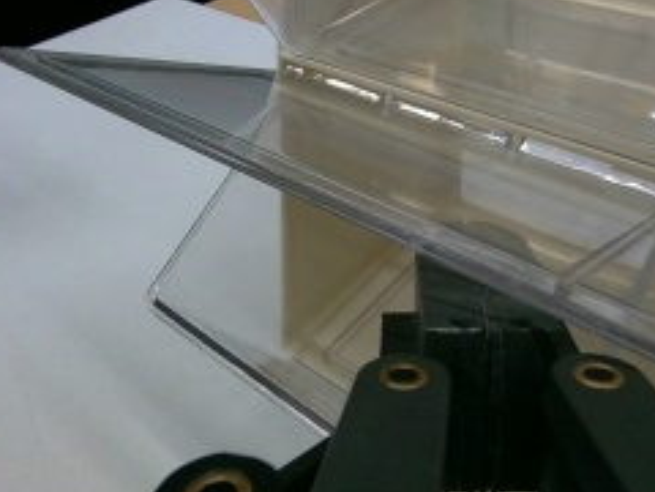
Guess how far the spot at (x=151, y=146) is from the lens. ~0.422 m
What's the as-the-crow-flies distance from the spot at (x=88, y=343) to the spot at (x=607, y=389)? ~0.269 m
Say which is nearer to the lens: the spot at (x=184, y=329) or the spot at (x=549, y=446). the spot at (x=549, y=446)
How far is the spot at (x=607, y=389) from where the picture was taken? ~0.067 m
